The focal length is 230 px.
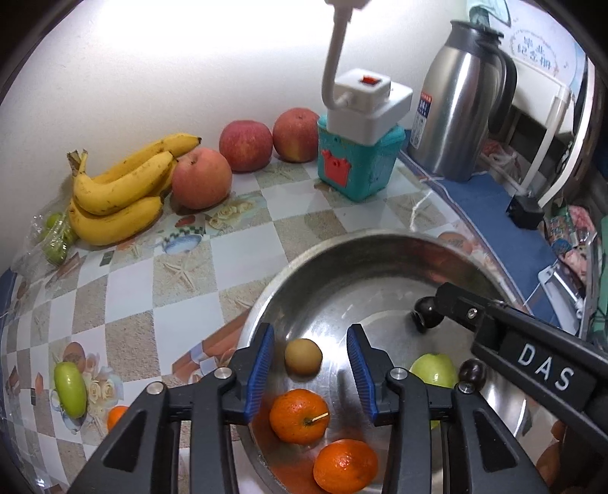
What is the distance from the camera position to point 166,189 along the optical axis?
25.5 cm

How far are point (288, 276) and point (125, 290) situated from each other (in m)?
0.175

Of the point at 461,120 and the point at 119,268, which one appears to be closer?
the point at 119,268

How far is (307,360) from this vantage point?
145 mm

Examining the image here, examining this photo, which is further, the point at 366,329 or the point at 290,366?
the point at 366,329

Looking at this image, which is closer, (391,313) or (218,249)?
(391,313)

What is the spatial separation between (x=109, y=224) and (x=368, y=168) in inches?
12.06

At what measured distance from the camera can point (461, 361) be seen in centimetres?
15.7

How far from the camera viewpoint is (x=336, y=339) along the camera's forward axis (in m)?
0.171

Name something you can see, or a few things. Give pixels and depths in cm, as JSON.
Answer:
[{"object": "small tan fruit", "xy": [303, 356], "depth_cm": 14.5}, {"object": "bowl", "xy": [342, 251], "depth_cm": 18.2}, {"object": "worktop", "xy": [125, 281], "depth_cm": 19.0}]

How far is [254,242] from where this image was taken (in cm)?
22.0

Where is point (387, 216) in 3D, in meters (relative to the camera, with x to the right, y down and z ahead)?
(0.089, -0.057, 0.247)

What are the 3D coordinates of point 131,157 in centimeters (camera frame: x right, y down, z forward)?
(-23.2, -14.4, 21.6)

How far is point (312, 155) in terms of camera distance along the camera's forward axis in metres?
0.298

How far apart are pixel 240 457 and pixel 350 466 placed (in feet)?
0.258

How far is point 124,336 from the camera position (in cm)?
16.0

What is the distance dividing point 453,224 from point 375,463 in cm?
26.2

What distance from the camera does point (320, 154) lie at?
0.247 m
